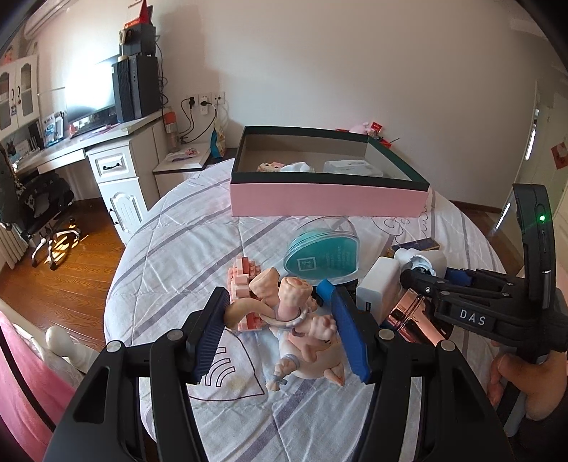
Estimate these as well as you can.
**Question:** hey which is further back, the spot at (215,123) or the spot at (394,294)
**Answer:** The spot at (215,123).

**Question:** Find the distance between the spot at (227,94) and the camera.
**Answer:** About 114.7 cm.

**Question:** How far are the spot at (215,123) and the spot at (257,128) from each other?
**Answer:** About 92.8 cm.

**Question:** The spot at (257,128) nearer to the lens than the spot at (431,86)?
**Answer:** Yes.

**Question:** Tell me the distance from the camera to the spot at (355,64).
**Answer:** About 107.1 cm.

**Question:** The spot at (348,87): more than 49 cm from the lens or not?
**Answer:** Yes.

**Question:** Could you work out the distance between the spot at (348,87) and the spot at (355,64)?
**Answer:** About 18.0 cm.

